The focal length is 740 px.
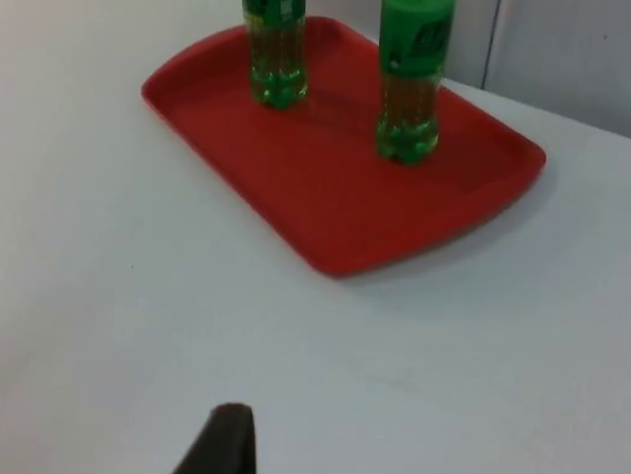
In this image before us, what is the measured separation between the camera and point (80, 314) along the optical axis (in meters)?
0.570

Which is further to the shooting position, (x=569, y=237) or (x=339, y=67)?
(x=339, y=67)

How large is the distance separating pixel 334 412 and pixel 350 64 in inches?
17.32

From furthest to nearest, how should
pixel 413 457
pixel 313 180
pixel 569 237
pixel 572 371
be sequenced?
pixel 313 180 → pixel 569 237 → pixel 572 371 → pixel 413 457

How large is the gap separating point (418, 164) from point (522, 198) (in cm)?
9.7

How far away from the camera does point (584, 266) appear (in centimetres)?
59.9

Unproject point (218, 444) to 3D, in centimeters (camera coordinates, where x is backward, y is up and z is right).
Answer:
(-9.9, -2.8, -1.3)

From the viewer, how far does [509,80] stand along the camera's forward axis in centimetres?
79.3

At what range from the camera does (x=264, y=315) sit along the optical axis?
0.566 meters

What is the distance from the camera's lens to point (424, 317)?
1.848 feet

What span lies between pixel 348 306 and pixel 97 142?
1.068 ft

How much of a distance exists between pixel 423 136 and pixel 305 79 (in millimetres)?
154

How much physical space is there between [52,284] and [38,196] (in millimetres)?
117

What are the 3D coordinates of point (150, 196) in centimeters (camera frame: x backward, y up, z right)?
(-66.9, 3.7, -15.0)

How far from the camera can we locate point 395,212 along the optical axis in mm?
641

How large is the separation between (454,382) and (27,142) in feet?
1.580

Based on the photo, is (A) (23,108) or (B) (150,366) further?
(A) (23,108)

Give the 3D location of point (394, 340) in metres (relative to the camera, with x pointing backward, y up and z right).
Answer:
(-0.548, -0.076, 0.058)

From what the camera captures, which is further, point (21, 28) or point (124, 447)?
point (21, 28)

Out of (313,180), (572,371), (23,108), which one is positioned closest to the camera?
(572,371)

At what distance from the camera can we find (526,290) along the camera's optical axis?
0.581 meters

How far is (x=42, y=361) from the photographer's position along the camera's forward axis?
53.8cm

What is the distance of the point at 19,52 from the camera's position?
0.860 metres
